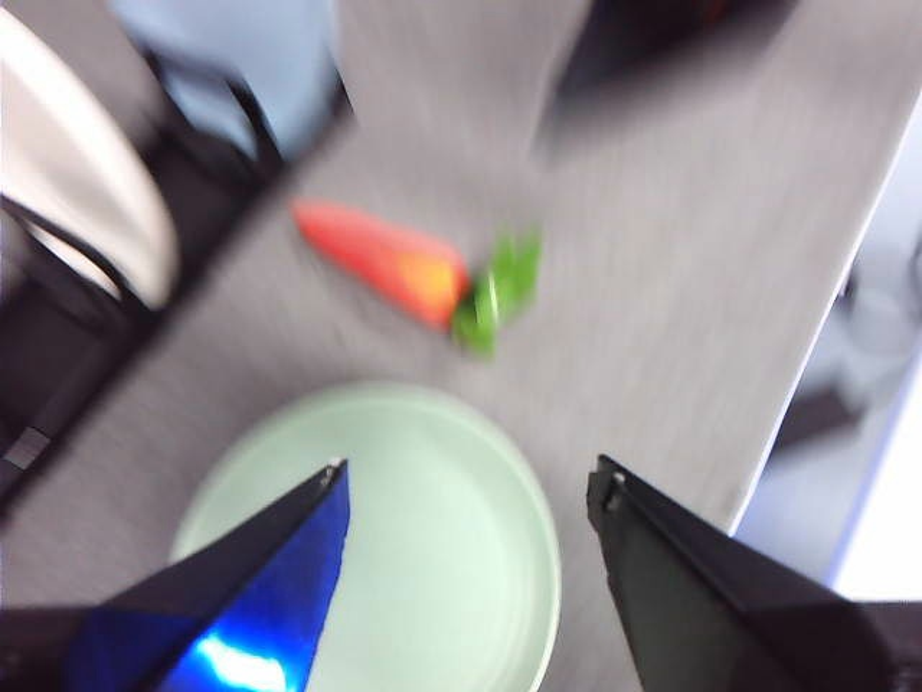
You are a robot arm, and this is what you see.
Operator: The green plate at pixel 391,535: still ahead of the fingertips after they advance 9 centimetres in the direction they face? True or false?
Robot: True.
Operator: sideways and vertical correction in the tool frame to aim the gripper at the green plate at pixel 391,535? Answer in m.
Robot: Left: 0.043 metres / down: 0.148 metres.
